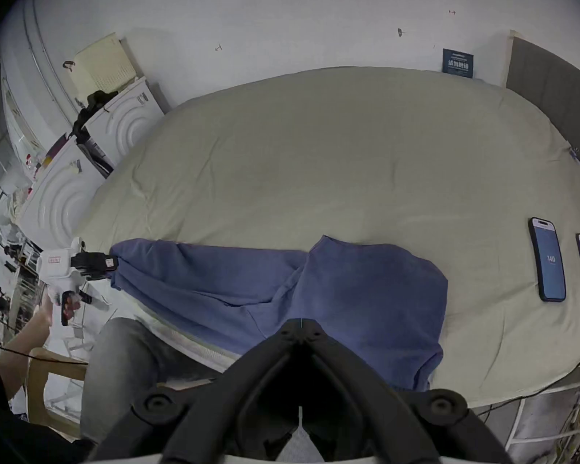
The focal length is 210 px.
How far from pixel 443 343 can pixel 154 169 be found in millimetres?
847

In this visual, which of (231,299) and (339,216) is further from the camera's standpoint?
(339,216)

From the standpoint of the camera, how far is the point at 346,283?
21.7 cm

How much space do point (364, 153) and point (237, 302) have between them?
0.343 m

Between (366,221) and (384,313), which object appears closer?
(384,313)

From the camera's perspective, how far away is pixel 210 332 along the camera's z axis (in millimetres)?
263

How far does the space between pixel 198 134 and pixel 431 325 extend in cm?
79.9

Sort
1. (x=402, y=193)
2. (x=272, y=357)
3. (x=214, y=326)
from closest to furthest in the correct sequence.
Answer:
(x=272, y=357), (x=214, y=326), (x=402, y=193)

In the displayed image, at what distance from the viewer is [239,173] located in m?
0.430

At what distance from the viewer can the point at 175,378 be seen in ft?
1.175

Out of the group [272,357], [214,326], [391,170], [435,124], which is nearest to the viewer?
[272,357]

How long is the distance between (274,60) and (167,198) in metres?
0.971

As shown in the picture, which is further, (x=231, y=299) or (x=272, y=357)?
(x=231, y=299)

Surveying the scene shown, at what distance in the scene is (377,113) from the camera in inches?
17.25

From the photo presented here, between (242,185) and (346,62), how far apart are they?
0.939 metres

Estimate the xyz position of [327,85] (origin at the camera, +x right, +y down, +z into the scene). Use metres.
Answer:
(0.129, -0.540, 0.629)

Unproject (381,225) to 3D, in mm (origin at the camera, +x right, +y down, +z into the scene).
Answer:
(131, -10, 278)

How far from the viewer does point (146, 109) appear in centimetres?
104.6

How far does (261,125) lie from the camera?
0.531m

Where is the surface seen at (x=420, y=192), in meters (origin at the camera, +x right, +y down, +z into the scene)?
(0.211, -0.064, 0.287)

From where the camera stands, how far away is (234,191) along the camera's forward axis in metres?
0.400

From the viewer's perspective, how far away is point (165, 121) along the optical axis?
96.7cm

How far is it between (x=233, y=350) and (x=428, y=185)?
0.396m
